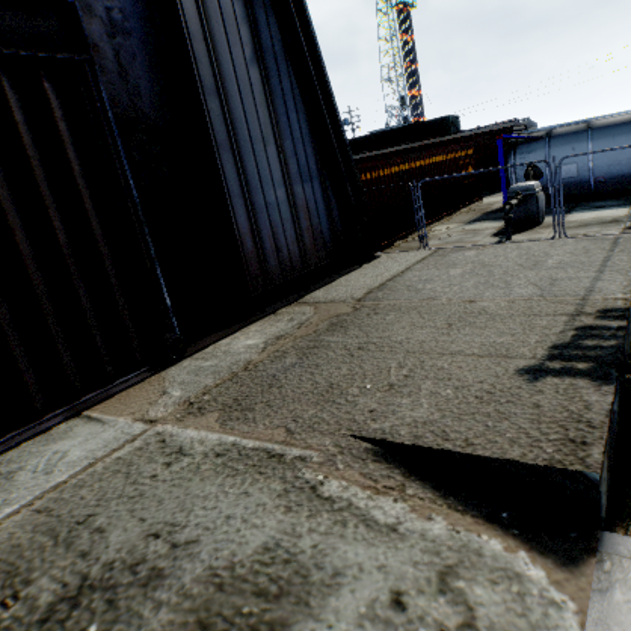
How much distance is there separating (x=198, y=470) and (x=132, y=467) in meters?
0.78

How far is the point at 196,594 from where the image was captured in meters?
3.13

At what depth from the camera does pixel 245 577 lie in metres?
3.21

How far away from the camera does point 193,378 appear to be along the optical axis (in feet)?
22.5

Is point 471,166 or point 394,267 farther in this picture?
point 471,166

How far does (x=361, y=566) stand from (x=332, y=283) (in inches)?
314

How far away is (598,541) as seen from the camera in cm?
330

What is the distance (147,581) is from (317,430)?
1.90m

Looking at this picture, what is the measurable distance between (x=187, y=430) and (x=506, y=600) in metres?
3.52

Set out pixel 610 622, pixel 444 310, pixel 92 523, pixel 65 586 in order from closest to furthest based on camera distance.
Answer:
pixel 610 622, pixel 65 586, pixel 92 523, pixel 444 310

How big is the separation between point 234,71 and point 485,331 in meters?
6.67

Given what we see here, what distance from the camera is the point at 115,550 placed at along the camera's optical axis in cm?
370

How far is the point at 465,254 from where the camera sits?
10.8m

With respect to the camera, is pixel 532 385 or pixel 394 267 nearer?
pixel 532 385

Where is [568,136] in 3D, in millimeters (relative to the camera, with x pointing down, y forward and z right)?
(-6842, 17653, 9694)

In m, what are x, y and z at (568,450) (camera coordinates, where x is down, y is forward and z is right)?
(1.02, 3.53, 1.93)

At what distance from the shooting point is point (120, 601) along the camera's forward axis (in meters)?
3.20

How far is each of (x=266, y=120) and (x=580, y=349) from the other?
292 inches

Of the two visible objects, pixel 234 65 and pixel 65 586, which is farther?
pixel 234 65

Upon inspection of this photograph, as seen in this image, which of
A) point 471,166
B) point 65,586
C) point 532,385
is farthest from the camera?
point 471,166

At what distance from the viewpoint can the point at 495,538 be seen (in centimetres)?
337

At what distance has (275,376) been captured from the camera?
20.5ft

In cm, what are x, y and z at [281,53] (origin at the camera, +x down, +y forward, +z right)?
(-546, 1010, -67)
